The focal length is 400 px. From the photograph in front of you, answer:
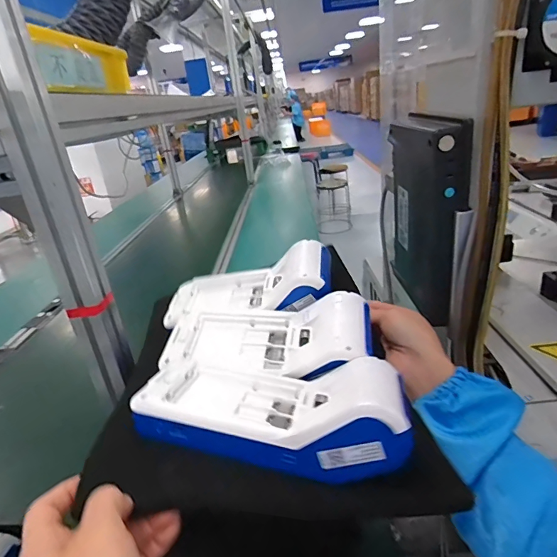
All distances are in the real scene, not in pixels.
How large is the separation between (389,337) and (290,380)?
0.107 metres

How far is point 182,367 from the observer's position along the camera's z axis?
1.094 ft

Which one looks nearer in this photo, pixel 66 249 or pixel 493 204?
pixel 493 204

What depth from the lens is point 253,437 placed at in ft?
0.871

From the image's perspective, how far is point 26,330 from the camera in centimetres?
101.4

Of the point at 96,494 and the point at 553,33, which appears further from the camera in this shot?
the point at 553,33

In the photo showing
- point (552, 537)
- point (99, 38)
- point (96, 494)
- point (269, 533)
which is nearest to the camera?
point (96, 494)

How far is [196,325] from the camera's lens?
15.89 inches

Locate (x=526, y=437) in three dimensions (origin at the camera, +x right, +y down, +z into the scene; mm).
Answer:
(254, 163, 414)

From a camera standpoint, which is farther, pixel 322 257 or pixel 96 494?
pixel 322 257

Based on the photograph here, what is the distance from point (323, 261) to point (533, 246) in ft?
2.259

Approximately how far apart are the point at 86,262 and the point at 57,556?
0.315 meters

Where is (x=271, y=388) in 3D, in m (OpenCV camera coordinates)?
(-0.006, 0.091, 0.335)

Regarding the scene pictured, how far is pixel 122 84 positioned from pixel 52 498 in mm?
748

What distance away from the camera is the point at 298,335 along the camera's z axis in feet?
1.222

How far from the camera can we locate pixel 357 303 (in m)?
0.368

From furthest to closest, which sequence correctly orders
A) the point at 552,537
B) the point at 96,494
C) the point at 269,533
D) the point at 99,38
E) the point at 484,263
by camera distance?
the point at 99,38 > the point at 269,533 > the point at 484,263 > the point at 552,537 > the point at 96,494

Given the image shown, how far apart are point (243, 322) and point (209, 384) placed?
0.095 metres

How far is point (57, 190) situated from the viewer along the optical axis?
1.337 feet

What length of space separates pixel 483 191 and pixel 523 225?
100.6cm

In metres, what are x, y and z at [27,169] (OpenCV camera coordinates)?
(-0.246, -0.107, 0.396)

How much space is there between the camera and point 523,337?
1.769 feet

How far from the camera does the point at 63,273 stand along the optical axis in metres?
0.443
